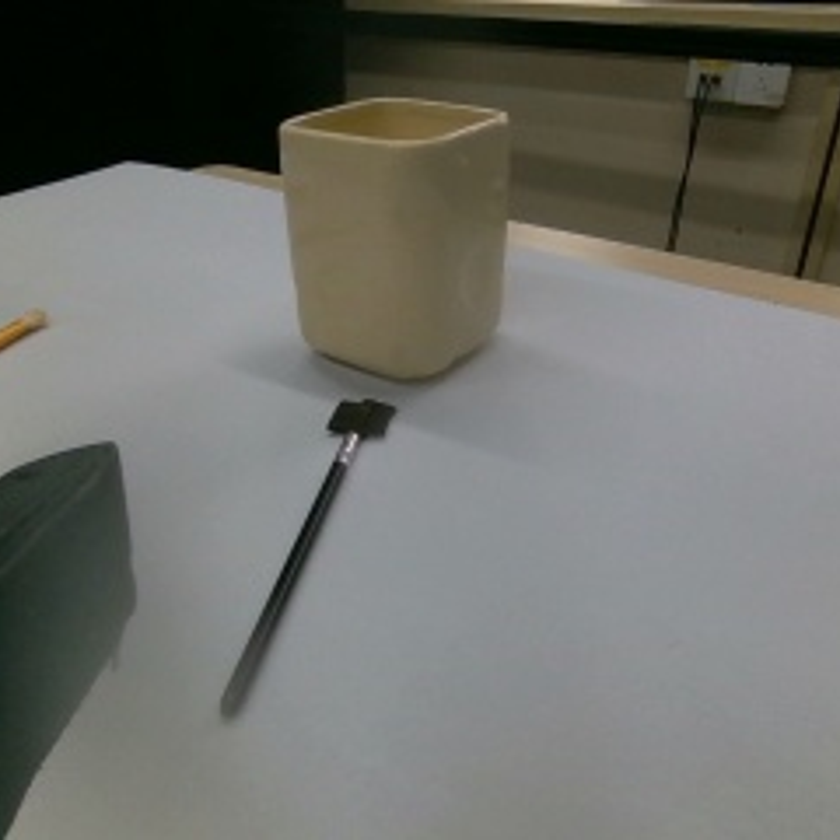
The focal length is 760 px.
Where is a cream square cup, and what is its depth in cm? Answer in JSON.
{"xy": [397, 236], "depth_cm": 30.9}
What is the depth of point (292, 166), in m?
0.324
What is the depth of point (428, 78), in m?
1.649
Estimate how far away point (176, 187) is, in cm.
64.0
